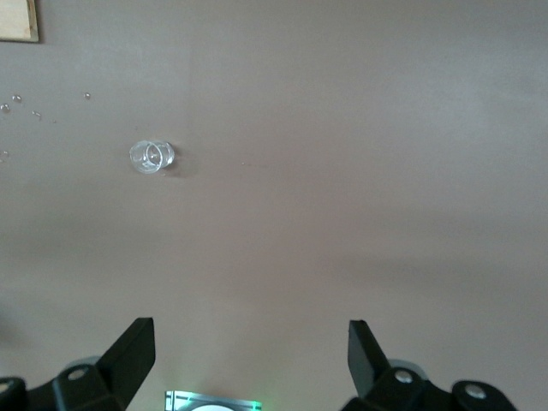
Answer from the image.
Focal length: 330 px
What's the distance from my viewpoint to point column 517, row 224? A rough figure will do. Answer: 55 cm.
What's the distance from my viewpoint to point column 368, row 103? A rough figure will do. Answer: 52 cm.
What's the distance from my viewpoint to point column 474, row 391? A rough figure will do. Answer: 10 cm.
What's the distance from my viewpoint to point column 480, row 297? A rough figure will do. Answer: 59 cm.
